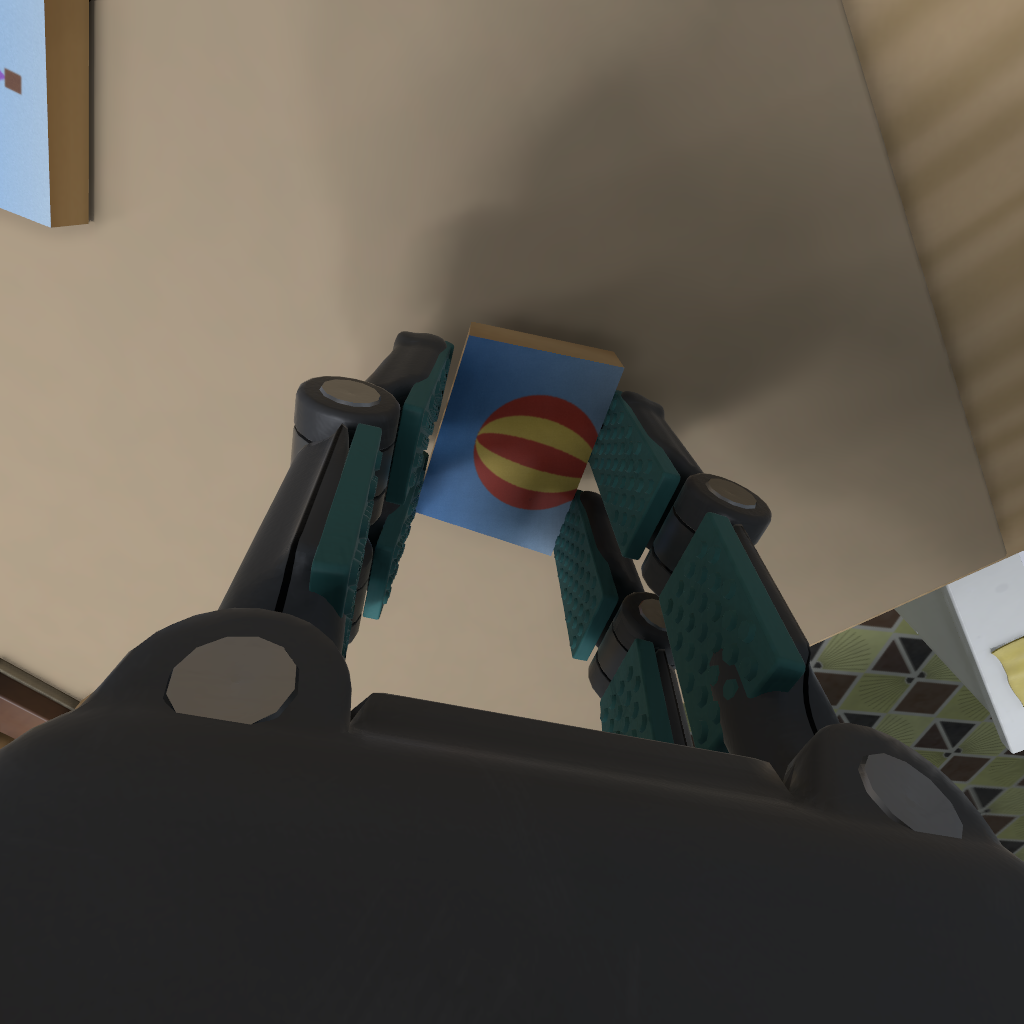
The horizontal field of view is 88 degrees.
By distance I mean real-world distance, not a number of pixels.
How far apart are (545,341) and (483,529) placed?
0.176ft

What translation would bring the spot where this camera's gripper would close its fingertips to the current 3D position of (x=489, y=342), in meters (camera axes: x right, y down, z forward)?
(-0.004, -0.033, -0.006)

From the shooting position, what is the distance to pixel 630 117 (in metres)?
0.134

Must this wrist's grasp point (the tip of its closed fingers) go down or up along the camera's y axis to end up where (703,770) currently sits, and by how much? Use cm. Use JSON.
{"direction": "down", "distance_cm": 2.9}

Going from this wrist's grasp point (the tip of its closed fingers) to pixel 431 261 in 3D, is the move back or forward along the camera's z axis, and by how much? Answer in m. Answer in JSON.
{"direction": "forward", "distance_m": 0.022}

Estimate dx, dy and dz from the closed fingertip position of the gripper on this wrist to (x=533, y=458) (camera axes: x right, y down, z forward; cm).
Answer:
(0.7, -0.8, 1.1)

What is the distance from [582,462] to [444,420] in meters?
0.038

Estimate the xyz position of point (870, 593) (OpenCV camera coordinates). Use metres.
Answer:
(0.148, 0.034, 0.219)

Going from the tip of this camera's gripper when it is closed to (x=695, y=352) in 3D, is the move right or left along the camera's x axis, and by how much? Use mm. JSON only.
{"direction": "right", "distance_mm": 58}

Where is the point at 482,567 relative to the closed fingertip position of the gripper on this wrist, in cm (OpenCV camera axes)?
(-1.1, 2.8, 8.0)

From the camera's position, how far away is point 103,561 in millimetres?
204

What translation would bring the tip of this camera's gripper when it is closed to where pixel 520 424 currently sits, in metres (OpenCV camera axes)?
(0.003, -0.016, 0.005)

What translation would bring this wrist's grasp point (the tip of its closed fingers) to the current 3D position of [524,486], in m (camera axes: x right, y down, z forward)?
(0.004, -0.001, 0.015)

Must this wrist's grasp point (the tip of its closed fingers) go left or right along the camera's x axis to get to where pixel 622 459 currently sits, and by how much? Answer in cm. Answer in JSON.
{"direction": "right", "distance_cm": 2.5}

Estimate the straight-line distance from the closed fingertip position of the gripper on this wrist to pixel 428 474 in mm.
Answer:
25

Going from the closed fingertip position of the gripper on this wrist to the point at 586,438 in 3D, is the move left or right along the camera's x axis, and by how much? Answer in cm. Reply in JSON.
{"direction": "right", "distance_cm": 2.0}

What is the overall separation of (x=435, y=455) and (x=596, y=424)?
0.139 ft

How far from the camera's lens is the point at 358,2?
0.122 meters

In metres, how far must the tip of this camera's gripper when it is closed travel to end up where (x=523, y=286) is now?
0.065

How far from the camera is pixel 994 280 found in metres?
0.165
